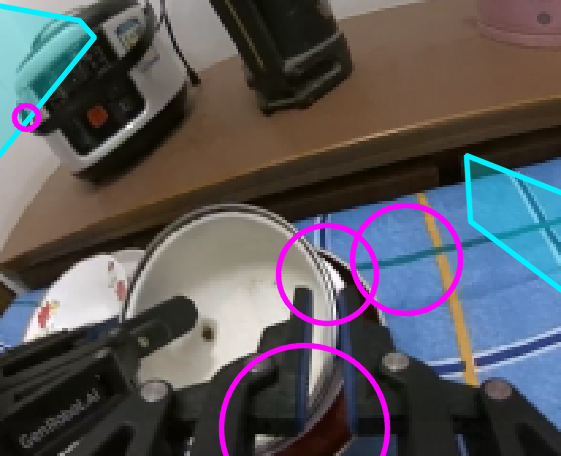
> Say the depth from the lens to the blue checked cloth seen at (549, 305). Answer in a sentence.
The depth of the blue checked cloth seen at (549, 305) is 14.5 centimeters.
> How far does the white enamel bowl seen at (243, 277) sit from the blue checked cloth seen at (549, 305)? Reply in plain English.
Straight-line distance, the blue checked cloth seen at (549, 305) to the white enamel bowl seen at (243, 277): 17.8 centimeters.
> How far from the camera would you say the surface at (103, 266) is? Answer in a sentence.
The z-distance from the camera to the surface at (103, 266) is 29.3 centimeters.
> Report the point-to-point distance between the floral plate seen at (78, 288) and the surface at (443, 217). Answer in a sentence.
A straight line from the floral plate seen at (78, 288) to the surface at (443, 217) would be 34.7 centimeters long.
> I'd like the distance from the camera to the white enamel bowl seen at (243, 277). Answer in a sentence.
The distance between the lens and the white enamel bowl seen at (243, 277) is 17.4 centimeters.
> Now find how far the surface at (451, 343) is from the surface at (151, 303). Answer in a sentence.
distance from the surface at (151, 303) to the surface at (451, 343) is roughly 16.5 centimeters
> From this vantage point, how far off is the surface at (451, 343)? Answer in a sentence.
The surface at (451, 343) is at a depth of 16.2 centimeters.
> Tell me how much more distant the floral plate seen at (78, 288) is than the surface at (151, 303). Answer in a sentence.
In this image, the floral plate seen at (78, 288) is behind the surface at (151, 303) by roughly 13.5 centimeters.
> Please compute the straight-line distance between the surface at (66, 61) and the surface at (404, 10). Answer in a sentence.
The estimated distance from the surface at (404, 10) to the surface at (66, 61) is 50.5 centimeters.
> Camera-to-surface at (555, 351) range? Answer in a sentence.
The surface at (555, 351) lies at roughly 12.9 centimeters from the camera.
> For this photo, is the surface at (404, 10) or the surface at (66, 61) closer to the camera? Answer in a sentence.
Of the surface at (404, 10) and the surface at (66, 61), the lower depth value goes to the surface at (66, 61).
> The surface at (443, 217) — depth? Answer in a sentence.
From the lens, the surface at (443, 217) is about 21.8 centimeters away.
